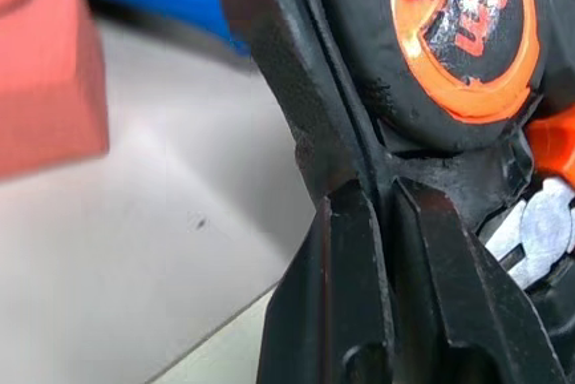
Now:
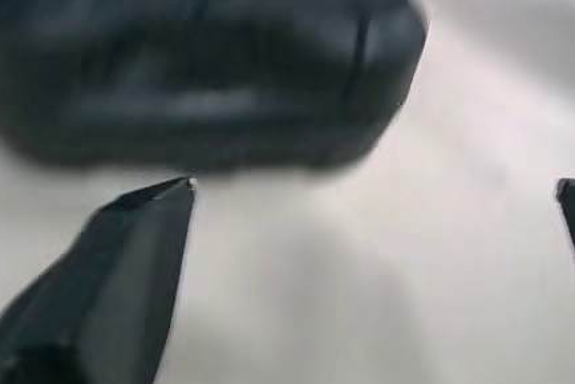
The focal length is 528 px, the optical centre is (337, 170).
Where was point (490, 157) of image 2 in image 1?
out of view
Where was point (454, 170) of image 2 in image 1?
out of view
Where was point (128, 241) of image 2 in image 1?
on the gripper
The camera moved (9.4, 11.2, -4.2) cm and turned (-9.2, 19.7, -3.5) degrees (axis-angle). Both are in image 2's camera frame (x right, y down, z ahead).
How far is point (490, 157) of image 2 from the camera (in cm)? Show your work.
In image 1: out of view, so can't triangulate
Depth ≈ 20.6 cm
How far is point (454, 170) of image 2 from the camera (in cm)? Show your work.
In image 1: out of view, so can't triangulate
Depth ≈ 19.7 cm
